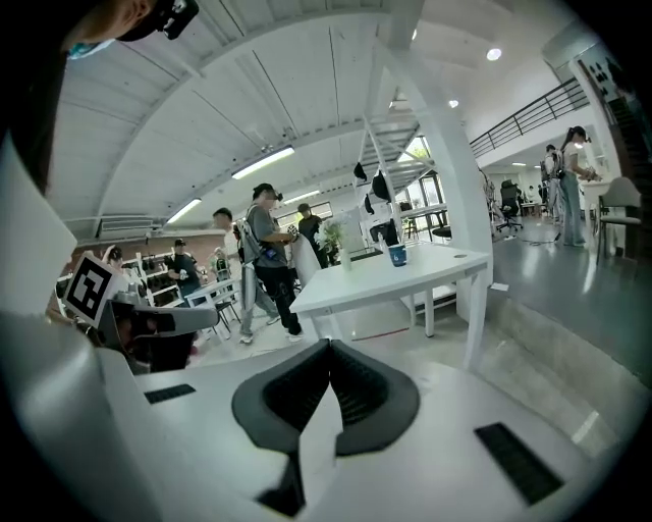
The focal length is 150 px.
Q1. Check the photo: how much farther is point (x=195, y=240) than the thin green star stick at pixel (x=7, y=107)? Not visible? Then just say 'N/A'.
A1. N/A

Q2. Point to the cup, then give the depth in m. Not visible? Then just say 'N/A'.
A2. (x=397, y=256), 0.6 m

